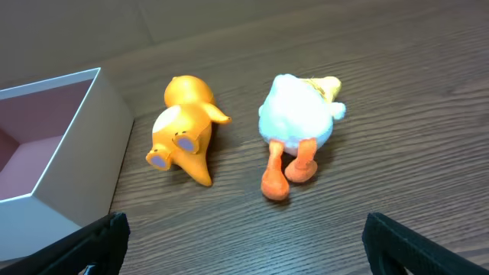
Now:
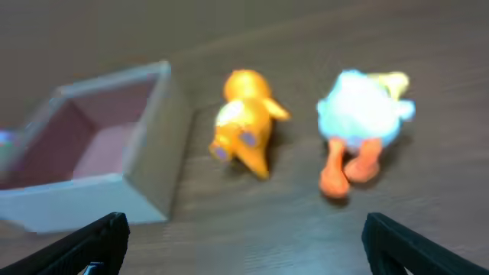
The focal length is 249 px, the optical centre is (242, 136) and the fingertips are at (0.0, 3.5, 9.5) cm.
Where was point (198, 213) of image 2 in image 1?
[138, 228]
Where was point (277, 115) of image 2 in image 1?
[218, 120]
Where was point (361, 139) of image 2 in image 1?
[298, 140]
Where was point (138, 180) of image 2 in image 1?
[55, 199]
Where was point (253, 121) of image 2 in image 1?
[191, 127]
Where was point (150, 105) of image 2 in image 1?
[75, 113]
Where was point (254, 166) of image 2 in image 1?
[195, 172]
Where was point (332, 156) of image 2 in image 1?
[272, 159]
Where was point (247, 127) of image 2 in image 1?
[185, 133]
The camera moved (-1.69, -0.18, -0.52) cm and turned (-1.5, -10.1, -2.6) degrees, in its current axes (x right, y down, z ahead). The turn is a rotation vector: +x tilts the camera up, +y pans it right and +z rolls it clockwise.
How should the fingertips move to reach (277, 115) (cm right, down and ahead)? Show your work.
In image 1: (218, 120)
Lens distortion: small
Corrected for the turn = (218, 120) rotated by (1.5, 10.1, 2.6) degrees = (263, 113)
Parallax in x = 263 − 277 = -14 px
Pixels from centre = 263 − 242 = 21 px
Depth = (focal length × move right − pixels from centre × move ahead) / parallax = (249 × (-1.69) − 21 × (-0.52)) / (-14) = (-420.81 − (-10.92)) / (-14) = -409.89 / (-14) = 29.3 cm
Right of the camera = (x − centre x) × depth / focal length = (277 − 242) × 29.3 / 249 = 4.1 cm
Down from the camera = (y − centre y) × depth / focal length = (115 − 136) × 29.3 / 249 = -2.5 cm
Offset = (right, down, depth) − fingertips = (4.1, -2.5, 29.3) − (0.0, 3.5, 9.5) = (4.1, -6.0, 19.8) cm
Between the fingers? no
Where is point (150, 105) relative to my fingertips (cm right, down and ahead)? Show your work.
In image 1: (75, 113)
Lens distortion: small, but the parallax is too slight for a reliable depth
Estimated depth ≈ 28.4 cm
Right of the camera = (x − centre x) × depth / focal length = (150 − 242) × 28.4 / 249 = -10.5 cm
Down from the camera = (y − centre y) × depth / focal length = (105 − 136) × 28.4 / 249 = -3.5 cm
Offset = (right, down, depth) − fingertips = (-10.5, -3.5, 28.4) − (0.0, 3.5, 9.5) = (-10.5, -7.0, 18.9) cm
Between the fingers? no
